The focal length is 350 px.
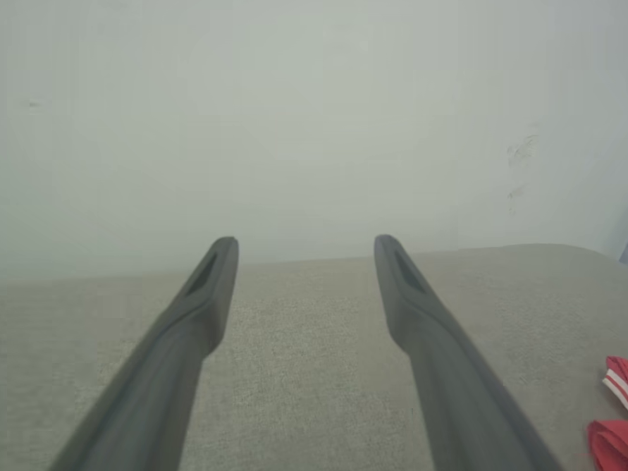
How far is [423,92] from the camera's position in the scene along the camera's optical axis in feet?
1.89

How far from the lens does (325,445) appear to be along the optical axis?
0.722 feet

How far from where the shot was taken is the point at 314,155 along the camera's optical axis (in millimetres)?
568

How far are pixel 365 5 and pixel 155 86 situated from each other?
32.2cm

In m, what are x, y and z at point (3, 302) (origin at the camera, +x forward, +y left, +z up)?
(0.336, 0.304, -0.066)

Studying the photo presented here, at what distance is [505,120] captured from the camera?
64.9 centimetres

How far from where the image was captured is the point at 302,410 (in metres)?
0.24

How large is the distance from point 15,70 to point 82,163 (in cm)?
13.2

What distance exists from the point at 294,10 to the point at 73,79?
30.6cm

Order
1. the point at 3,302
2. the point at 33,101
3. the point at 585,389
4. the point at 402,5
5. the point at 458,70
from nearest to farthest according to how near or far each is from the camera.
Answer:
1. the point at 585,389
2. the point at 3,302
3. the point at 33,101
4. the point at 402,5
5. the point at 458,70

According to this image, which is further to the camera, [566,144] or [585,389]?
[566,144]

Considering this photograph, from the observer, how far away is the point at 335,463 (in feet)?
0.69

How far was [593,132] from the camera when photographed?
0.73m

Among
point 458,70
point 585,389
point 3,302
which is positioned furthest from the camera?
point 458,70

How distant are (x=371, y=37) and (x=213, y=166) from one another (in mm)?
311

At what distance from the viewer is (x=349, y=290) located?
0.38 metres

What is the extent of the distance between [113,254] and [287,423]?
0.44 metres

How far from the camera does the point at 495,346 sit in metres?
0.31

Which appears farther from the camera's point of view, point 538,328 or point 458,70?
point 458,70

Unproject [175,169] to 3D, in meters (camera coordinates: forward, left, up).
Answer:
(0.517, 0.206, 0.099)

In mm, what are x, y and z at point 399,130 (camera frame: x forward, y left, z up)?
(592, -147, 184)

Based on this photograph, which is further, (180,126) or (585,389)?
(180,126)

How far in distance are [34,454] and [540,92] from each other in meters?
0.85
